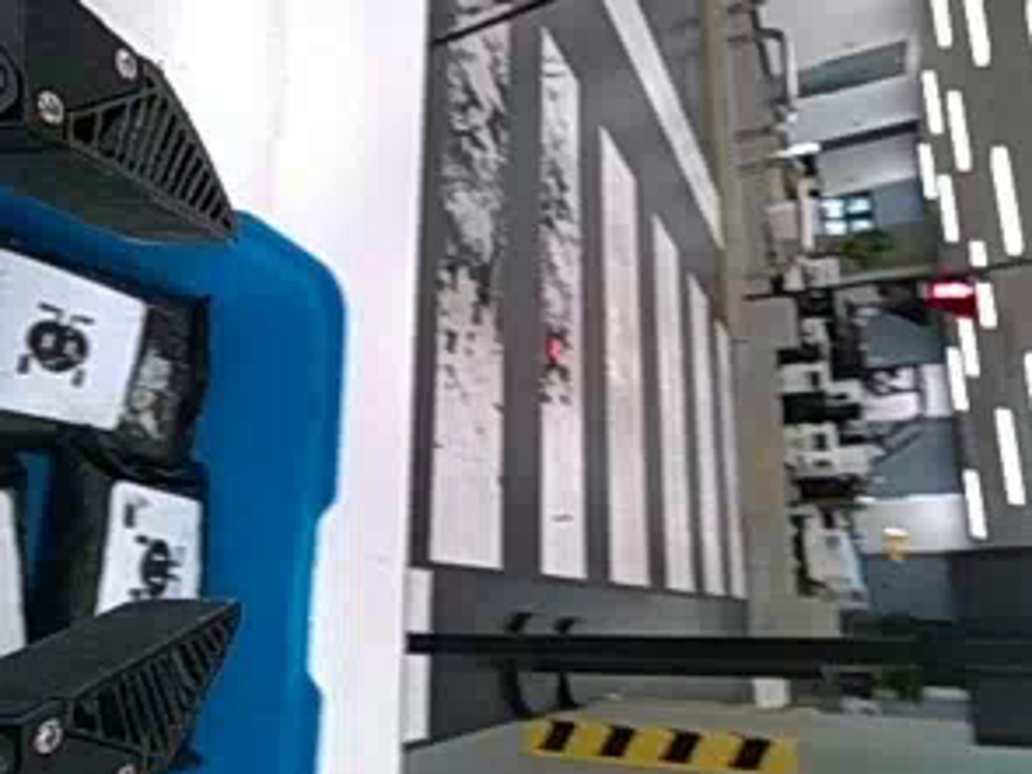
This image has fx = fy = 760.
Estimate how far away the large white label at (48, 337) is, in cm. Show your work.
Real size ≈ 5.6 cm
Edges: (29, 414), (65, 275)
Size in the image = √((65 - 29)² + (414 - 275)²) = 144 px
Depth = focal length · real size / size in the image = 760 · 5.6 / 144 = 29.6 cm
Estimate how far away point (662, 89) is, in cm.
494.8
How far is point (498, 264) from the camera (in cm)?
253.5
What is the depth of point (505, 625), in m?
2.329
